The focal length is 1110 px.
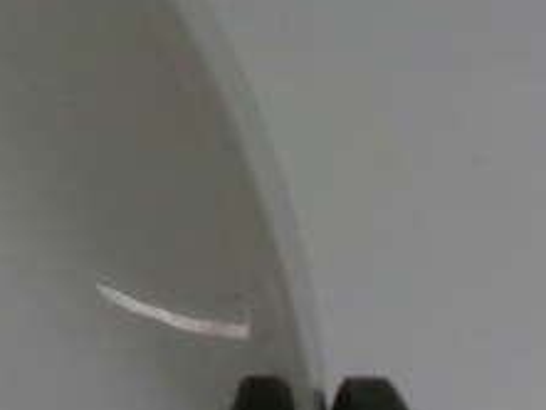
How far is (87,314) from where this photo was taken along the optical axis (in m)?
0.15

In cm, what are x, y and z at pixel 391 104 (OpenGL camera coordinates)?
(2.6, 2.2, -24.9)

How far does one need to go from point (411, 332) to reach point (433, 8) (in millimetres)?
72

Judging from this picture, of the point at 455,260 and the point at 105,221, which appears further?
the point at 455,260

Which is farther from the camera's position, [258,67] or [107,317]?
[258,67]

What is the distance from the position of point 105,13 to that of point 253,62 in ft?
0.37

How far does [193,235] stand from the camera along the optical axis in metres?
0.15

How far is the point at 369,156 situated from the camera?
251 mm

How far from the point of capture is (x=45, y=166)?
5.90 inches

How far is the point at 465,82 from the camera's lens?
0.807 ft

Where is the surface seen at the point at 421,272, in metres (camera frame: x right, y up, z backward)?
(0.033, -0.015, -0.252)

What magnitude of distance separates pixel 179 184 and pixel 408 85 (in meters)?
0.11

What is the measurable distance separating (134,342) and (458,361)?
11.6 cm

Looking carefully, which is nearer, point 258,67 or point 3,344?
point 3,344

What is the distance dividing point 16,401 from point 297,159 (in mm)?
113

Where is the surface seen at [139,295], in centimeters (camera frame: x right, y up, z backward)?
(-1.8, -1.2, -15.3)

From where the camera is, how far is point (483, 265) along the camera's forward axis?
0.25 metres

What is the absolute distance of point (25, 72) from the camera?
5.78 inches

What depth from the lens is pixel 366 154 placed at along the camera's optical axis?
0.824ft

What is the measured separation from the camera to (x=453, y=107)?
9.72 inches

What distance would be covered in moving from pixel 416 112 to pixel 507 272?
4.1 centimetres
